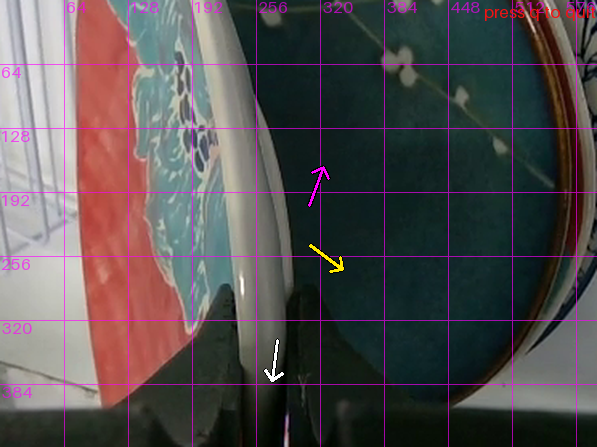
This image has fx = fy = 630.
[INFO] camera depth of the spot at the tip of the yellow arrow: 23.9 centimetres
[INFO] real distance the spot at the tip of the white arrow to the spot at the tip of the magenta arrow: 13.7 centimetres
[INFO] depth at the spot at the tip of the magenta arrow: 23.3 centimetres
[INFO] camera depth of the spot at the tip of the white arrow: 10.5 centimetres
